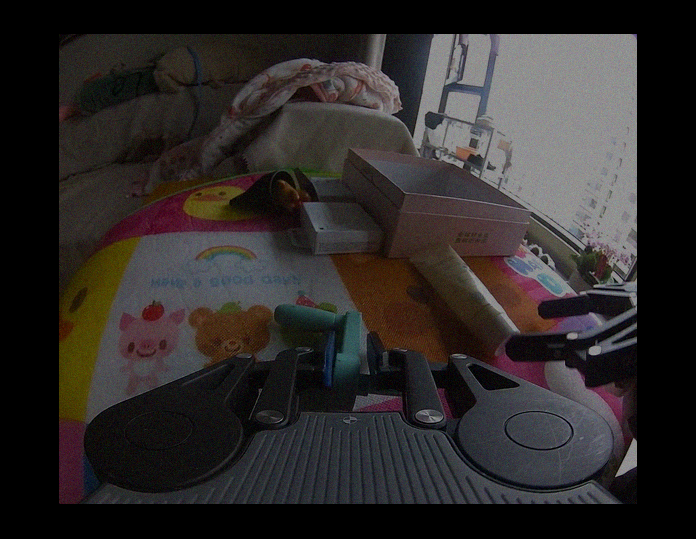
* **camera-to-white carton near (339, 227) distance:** 0.247 m
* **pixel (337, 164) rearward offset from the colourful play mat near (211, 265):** 0.286 m
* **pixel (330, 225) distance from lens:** 0.247 m
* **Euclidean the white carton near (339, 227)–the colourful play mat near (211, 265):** 0.119 m
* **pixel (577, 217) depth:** 1.571 m
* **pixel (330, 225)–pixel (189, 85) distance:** 0.985 m
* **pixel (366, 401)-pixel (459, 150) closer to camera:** pixel (366, 401)
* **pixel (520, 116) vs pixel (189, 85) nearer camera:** pixel (189, 85)
